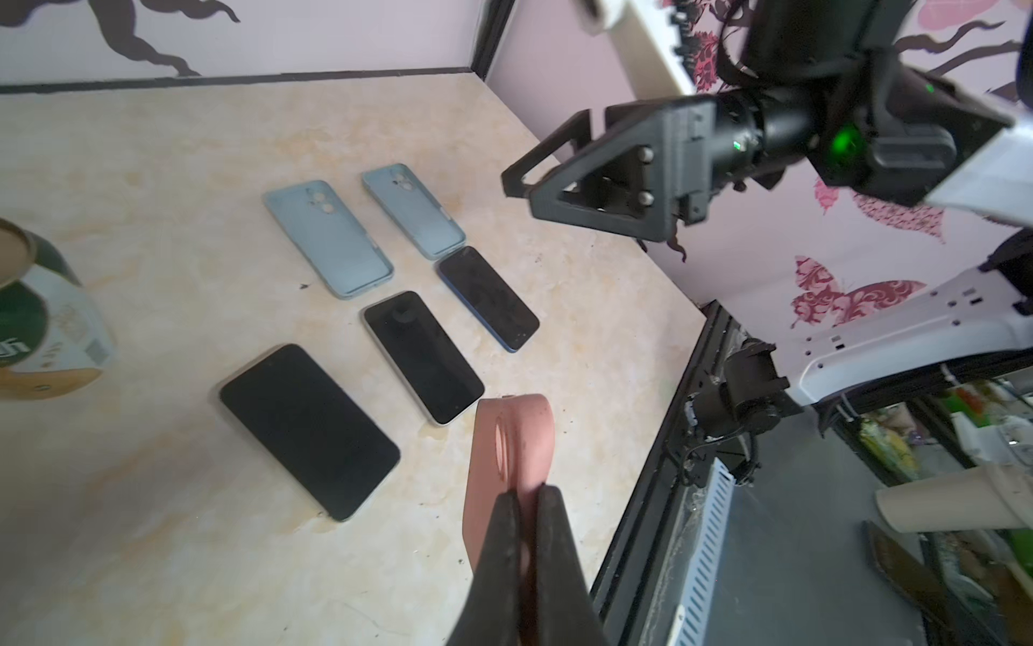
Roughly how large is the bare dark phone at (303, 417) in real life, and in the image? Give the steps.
Physical size ≈ 14.6 cm
Edges: (253, 365), (372, 490)
Size in the image = sqrt((372 - 253)^2 + (490 - 365)^2) = 173 px
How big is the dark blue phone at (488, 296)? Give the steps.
Physical size ≈ 14.7 cm
Edges: (451, 255), (527, 339)
Size in the image = sqrt((527 - 451)^2 + (339 - 255)^2) = 113 px
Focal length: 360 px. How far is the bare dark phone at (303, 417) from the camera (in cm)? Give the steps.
Depth = focal length * physical size / size in the image = 360 * 14.6 / 173 = 30.4 cm
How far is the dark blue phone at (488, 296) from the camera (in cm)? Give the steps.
Depth = focal length * physical size / size in the image = 360 * 14.7 / 113 = 46.8 cm
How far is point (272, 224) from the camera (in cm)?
39.7
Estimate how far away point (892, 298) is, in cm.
62.2
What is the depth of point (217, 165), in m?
0.401
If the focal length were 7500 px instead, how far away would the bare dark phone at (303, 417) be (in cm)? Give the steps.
Depth = focal length * physical size / size in the image = 7500 * 14.6 / 173 = 632.9 cm
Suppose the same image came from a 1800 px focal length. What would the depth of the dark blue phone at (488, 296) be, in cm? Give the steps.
Depth = focal length * physical size / size in the image = 1800 * 14.7 / 113 = 234.2 cm
